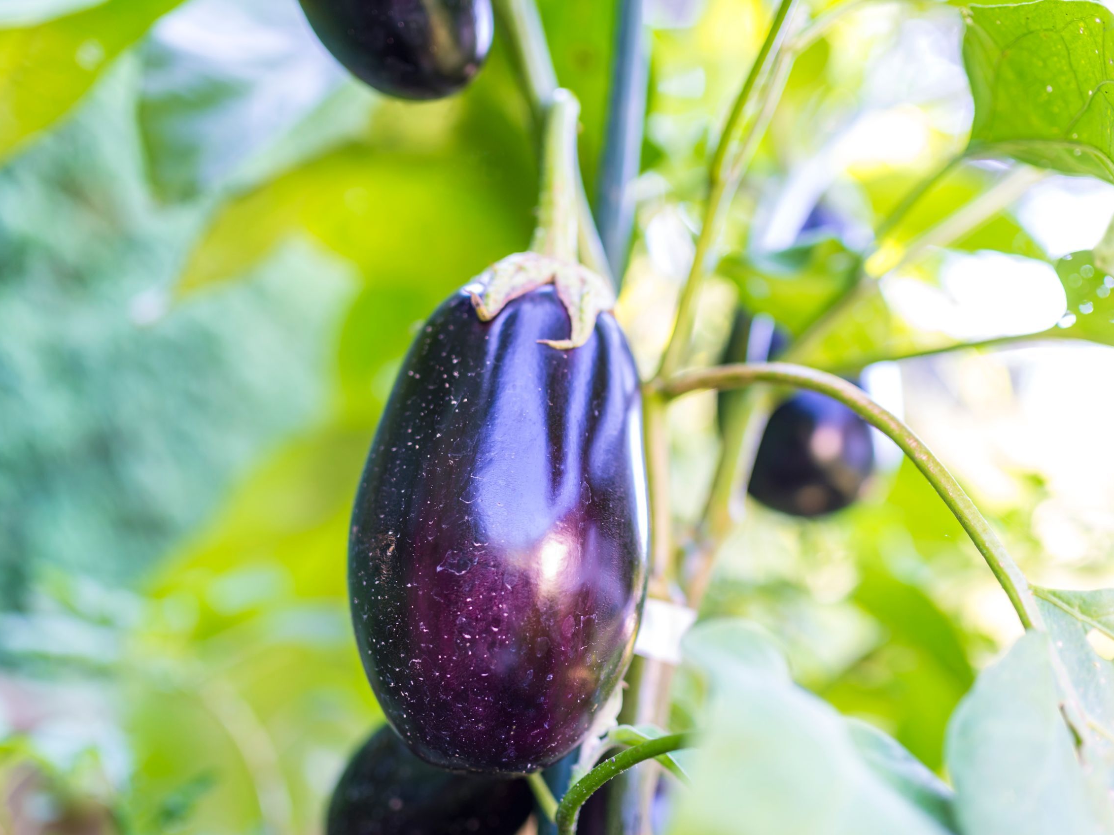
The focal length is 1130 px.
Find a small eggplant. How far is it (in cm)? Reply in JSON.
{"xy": [504, 527], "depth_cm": 27.3}
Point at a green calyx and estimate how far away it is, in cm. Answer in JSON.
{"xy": [551, 240], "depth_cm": 33.6}
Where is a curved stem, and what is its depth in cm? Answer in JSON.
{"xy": [898, 437], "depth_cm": 28.7}
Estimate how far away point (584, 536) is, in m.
0.277
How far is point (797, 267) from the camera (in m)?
0.440
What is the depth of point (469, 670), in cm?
27.4
